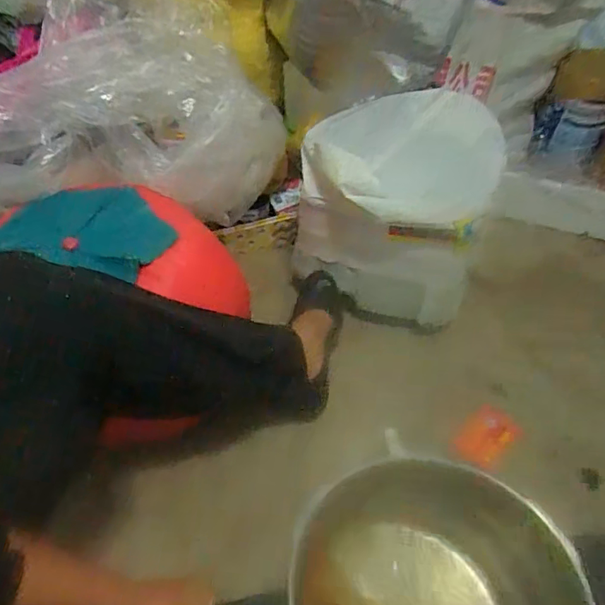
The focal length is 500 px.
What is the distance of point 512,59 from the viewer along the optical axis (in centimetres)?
105.0

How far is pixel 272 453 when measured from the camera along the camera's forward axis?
28.14 inches

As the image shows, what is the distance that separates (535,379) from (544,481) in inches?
6.72

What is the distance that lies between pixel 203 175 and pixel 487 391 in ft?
1.755

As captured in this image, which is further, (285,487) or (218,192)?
(218,192)

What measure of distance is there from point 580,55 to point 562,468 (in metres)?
0.837

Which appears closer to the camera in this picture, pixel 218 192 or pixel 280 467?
pixel 280 467

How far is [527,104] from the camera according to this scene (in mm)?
1130

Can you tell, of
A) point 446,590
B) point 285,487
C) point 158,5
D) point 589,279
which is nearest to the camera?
point 446,590

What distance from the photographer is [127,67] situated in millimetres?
730

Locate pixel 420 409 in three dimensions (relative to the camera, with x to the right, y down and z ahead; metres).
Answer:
(0.171, 0.160, 0.765)

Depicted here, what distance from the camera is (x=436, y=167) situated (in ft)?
2.722

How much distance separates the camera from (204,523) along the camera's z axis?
0.631 m

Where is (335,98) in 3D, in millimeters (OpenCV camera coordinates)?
(62, -424, 1080)

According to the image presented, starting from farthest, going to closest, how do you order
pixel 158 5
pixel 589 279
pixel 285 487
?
pixel 589 279 > pixel 158 5 > pixel 285 487

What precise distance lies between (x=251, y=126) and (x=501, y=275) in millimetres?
505

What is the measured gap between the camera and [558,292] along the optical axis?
946 mm

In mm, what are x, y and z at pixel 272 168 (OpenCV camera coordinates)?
(-54, -220, 837)

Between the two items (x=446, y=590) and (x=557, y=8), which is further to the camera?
(x=557, y=8)

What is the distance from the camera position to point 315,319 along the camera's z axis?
2.456 ft

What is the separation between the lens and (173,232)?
26.18 inches

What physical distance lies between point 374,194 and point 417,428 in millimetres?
338

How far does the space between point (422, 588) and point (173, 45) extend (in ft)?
2.648
